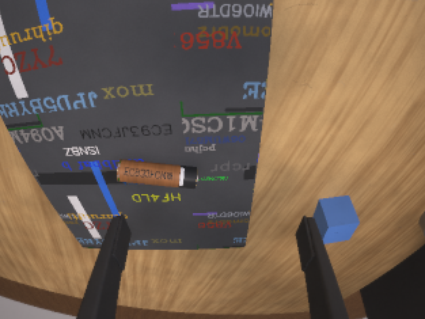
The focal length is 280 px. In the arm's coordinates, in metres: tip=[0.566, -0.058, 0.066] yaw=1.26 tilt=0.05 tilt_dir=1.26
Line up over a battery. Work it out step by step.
Battery: pixel (156, 174)
Where the gripper would land: (209, 145)
Error right in the image ≈ -0.033 m
Error up in the image ≈ -0.012 m
Image right, in the arm's axes = (cos(yaw), sin(yaw)) = (cos(1.26), sin(1.26)) = (0.306, 0.952)
Image up, in the arm's axes = (-sin(yaw), cos(yaw)) = (-0.952, 0.306)
Move = error right × image right + error up × image up = -0.033 × (0.306, 0.952) + (-0.012) × (-0.952, 0.306) = (0.001, -0.035) m
New position = tip + move = (0.566, -0.058) + (0.001, -0.035) = (0.567, -0.093) m
Length of the move = √(0.001² + (-0.035)²) = 0.035 m
Lined up before the move (within 0.02 m)? 0.035 ≥ 0.02, so no
